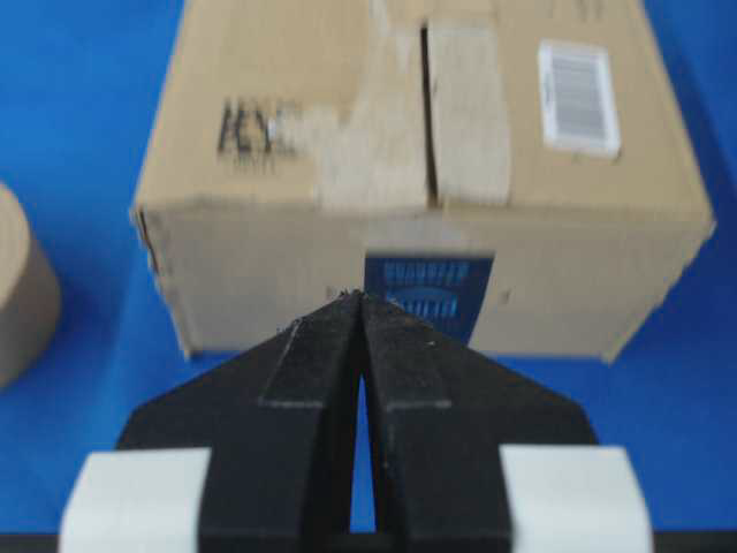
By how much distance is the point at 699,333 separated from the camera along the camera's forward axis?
36.6 centimetres

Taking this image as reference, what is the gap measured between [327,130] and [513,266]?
90mm

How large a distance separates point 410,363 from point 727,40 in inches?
19.09

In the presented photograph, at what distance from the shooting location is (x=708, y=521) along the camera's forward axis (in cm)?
31.5

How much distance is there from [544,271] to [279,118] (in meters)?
0.121

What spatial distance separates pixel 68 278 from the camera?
36.8cm

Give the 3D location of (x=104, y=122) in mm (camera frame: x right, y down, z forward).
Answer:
(-146, -92, 421)

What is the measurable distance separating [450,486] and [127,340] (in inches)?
12.04

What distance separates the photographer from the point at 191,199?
268mm

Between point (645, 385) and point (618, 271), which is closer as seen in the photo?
point (618, 271)

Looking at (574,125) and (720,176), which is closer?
(574,125)

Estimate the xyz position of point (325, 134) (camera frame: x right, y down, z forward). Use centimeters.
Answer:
(-1.5, -5.9, 29.0)

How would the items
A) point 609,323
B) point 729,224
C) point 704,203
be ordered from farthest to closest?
point 729,224, point 609,323, point 704,203

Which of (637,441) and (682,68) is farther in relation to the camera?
(682,68)

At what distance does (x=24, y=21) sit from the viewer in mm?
465

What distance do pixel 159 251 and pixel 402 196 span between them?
97mm

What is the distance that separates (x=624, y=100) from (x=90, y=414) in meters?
0.264

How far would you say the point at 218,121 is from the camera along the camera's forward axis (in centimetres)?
29.2

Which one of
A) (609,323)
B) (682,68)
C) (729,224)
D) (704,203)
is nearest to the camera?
(704,203)

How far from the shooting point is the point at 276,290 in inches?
12.23

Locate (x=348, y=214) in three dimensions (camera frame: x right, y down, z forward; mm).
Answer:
(-6, -26, 272)

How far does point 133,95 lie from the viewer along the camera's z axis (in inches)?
17.09

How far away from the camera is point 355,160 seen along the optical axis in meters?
0.282
